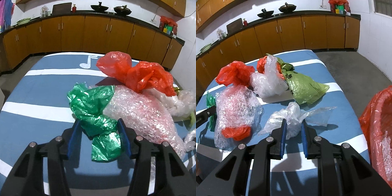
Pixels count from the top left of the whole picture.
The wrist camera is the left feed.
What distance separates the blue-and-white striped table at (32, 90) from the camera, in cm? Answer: About 17.9 cm from the camera.
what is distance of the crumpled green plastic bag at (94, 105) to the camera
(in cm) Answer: It's roughly 11.5 cm from the lens.
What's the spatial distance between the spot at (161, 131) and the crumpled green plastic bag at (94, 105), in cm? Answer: They're about 9.6 cm apart.
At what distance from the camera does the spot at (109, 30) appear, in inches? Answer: 44.6 in.
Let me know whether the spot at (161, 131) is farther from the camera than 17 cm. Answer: No.
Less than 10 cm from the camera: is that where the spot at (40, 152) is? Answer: Yes.
